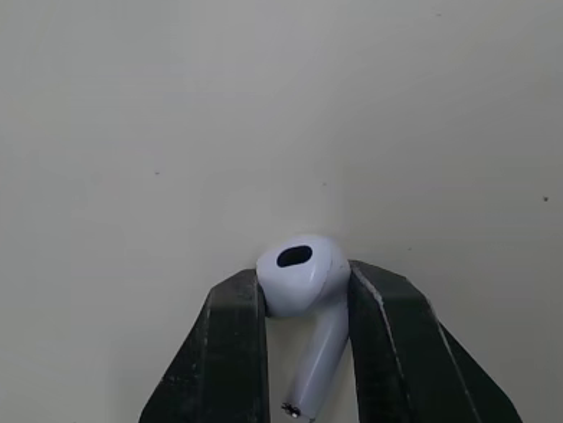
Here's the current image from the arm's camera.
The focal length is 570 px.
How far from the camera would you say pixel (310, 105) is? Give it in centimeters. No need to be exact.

Approximately 10cm.

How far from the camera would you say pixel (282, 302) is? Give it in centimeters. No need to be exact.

Approximately 9cm.

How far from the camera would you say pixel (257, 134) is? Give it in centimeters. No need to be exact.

Approximately 10cm.

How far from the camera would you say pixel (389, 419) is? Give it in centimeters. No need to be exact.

Approximately 7cm.

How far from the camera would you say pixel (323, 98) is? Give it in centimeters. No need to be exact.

Approximately 10cm.

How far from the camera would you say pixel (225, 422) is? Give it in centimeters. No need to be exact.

Approximately 6cm.

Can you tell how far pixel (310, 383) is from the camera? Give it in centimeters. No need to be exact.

About 9cm.

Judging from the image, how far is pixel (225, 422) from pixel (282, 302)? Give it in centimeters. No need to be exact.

Around 3cm, point to point.

